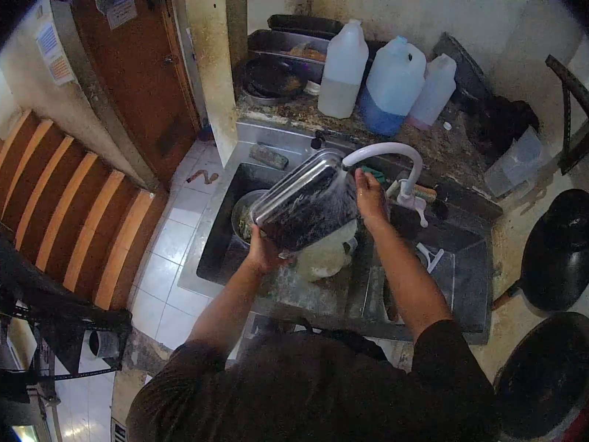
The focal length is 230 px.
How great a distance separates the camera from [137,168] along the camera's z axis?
53.13 inches

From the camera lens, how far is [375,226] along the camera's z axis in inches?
17.70

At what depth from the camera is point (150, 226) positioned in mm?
1466

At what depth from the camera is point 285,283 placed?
844 mm

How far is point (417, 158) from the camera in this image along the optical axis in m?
0.43

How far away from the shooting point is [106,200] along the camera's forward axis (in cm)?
116.1

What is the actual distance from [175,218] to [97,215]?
64.0 cm

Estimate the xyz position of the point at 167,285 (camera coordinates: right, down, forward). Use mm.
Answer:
(-903, 450, 1372)

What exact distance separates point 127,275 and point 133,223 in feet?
1.25

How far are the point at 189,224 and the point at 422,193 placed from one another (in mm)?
1552

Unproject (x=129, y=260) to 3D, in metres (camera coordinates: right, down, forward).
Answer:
(-1.188, 0.269, 1.290)

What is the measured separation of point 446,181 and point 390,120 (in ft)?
1.12

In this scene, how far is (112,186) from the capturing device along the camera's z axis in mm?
1207

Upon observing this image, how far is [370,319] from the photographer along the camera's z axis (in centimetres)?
62.5

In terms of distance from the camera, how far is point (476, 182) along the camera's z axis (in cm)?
66.7

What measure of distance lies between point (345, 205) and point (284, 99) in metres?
0.43

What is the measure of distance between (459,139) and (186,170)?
1.85 meters

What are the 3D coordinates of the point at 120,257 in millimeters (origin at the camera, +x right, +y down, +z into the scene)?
(-1240, 242, 1239)
